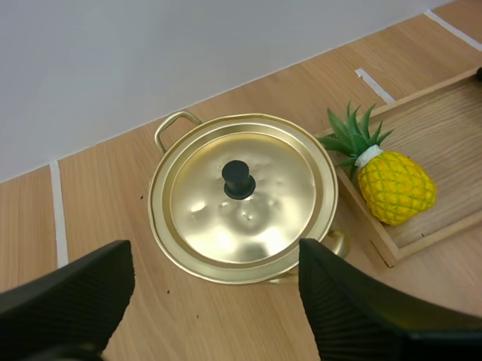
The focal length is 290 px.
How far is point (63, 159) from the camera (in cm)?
40.9
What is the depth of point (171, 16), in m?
0.32
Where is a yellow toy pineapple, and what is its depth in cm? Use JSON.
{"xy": [395, 186], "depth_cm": 25.5}
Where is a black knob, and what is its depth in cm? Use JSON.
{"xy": [237, 178], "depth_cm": 23.7}
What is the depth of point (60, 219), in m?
0.36
